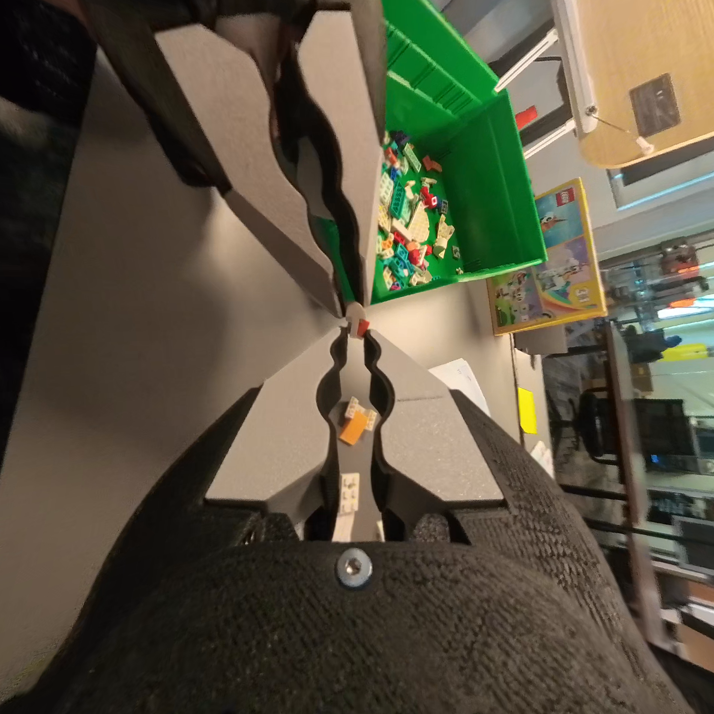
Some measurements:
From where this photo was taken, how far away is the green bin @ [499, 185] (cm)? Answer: 39.3 centimeters
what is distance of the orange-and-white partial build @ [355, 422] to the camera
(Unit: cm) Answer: 24.4 centimeters
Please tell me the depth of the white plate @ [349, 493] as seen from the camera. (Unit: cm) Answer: 20.6 centimeters
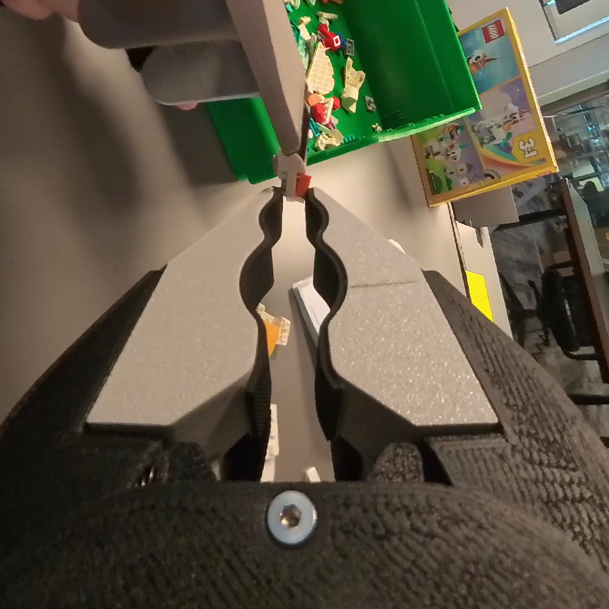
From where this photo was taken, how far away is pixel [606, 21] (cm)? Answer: 386.7 centimeters
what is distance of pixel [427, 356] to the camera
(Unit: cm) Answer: 7.9 centimeters
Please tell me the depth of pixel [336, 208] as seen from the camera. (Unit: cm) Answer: 11.6 centimeters
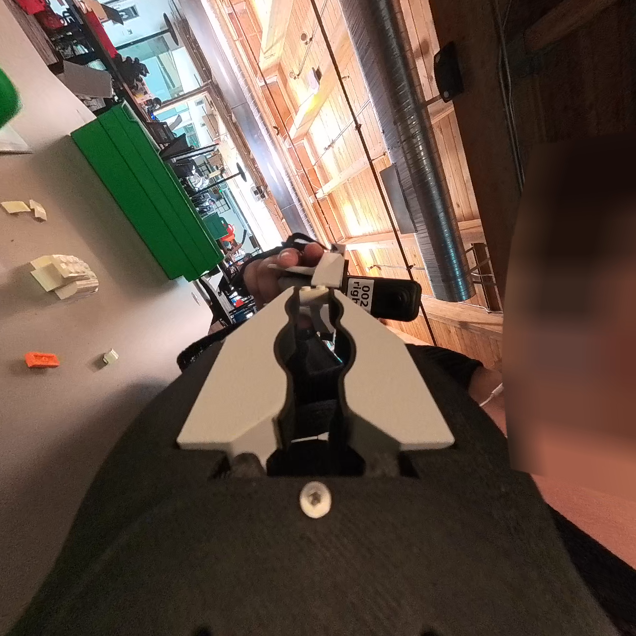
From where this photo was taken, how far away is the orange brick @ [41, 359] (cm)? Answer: 15.6 centimeters
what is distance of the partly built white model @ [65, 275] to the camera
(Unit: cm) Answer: 18.4 centimeters
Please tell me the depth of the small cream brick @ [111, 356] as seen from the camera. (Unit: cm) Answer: 21.3 centimeters
